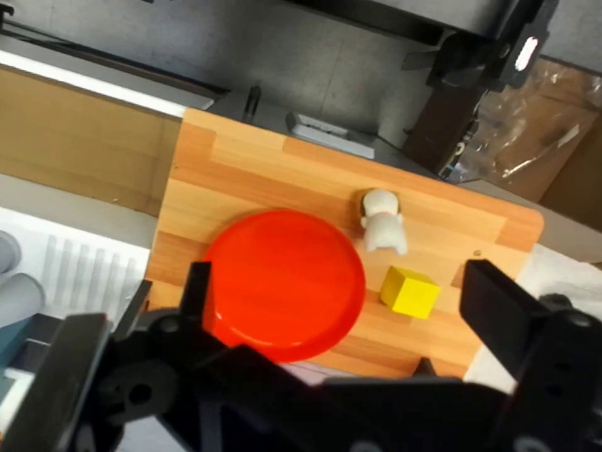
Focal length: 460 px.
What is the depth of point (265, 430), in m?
0.079
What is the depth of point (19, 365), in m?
0.472
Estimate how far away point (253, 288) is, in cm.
52.3
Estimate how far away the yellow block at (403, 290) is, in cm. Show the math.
Real size ~ 5.6 cm
Edge pixels: (383, 285), (435, 300)
Size in the image = sqrt((435 - 383)**2 + (300 - 285)**2) = 54 px
Distance = focal length * real size / size in the image = 460 * 5.6 / 54 = 47.7 cm
